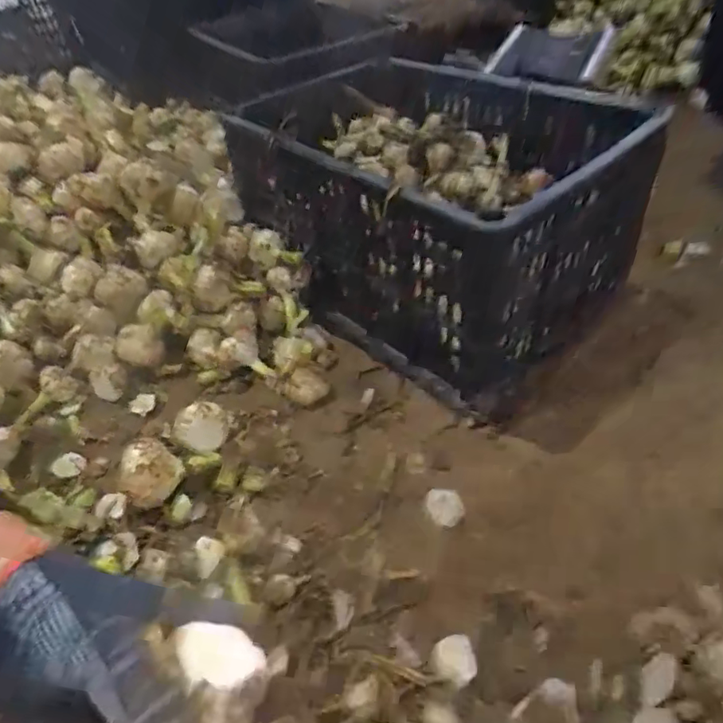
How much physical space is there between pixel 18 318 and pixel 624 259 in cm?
73.5

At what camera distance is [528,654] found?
0.418 metres

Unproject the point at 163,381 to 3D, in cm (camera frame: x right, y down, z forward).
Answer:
(-24.2, 2.4, 65.8)

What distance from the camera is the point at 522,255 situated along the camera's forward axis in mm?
517

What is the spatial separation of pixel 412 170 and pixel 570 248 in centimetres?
22.2

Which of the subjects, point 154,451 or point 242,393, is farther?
point 242,393

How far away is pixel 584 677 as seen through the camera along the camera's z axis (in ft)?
1.317

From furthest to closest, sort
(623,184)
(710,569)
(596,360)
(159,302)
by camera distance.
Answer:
(159,302) → (596,360) → (623,184) → (710,569)

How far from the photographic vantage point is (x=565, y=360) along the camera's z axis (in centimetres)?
59.4

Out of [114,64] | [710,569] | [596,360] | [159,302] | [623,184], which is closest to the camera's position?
[710,569]

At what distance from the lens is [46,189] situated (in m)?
0.727

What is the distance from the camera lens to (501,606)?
0.445 m

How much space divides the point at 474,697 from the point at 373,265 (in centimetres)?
42.3

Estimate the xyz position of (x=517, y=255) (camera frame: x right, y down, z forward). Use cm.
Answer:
(15.0, -10.2, 51.5)

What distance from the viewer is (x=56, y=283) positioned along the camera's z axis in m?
0.709

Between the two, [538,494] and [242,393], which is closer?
[538,494]

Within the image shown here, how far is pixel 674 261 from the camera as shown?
0.731m

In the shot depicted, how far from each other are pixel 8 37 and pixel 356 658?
5.269 ft

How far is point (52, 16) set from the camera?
1.272 meters

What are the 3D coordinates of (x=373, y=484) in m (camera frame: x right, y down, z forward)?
(0.012, 0.124, 0.541)

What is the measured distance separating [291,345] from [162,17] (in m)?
0.844

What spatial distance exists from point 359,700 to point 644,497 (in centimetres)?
30.9
